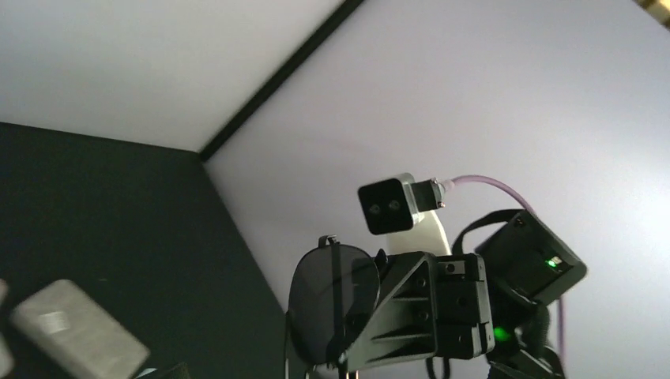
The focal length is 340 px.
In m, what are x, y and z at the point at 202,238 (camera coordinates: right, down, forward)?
(-0.304, 0.103, 0.772)

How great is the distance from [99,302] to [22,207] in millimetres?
189

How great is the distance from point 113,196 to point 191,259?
192mm

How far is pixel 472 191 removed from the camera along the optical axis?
71.8 centimetres

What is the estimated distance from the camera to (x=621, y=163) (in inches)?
24.56

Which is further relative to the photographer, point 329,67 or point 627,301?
point 329,67

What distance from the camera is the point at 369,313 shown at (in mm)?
189

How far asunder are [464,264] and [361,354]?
3.94 inches

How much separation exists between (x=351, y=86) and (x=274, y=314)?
1.868 feet

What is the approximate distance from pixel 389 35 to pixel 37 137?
736 mm

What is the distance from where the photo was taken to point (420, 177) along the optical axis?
76.5 cm

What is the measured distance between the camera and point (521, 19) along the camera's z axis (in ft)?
2.29

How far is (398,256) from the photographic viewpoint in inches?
9.33

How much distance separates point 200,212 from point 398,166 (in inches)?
18.85

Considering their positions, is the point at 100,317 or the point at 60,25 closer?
the point at 100,317

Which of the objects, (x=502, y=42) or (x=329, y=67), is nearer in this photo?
(x=502, y=42)

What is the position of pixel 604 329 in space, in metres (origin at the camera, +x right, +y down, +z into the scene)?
(0.490, 0.253, 0.625)

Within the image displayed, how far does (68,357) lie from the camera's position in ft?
1.40

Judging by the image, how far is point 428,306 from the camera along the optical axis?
222mm

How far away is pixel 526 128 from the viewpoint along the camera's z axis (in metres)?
0.69

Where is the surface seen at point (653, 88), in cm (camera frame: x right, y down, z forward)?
(56.8, -18.6, 61.2)

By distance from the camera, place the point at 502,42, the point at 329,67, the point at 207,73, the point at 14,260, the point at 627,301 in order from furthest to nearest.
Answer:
the point at 329,67 > the point at 207,73 > the point at 502,42 > the point at 627,301 > the point at 14,260

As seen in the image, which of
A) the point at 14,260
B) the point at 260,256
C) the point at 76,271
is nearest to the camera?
the point at 14,260
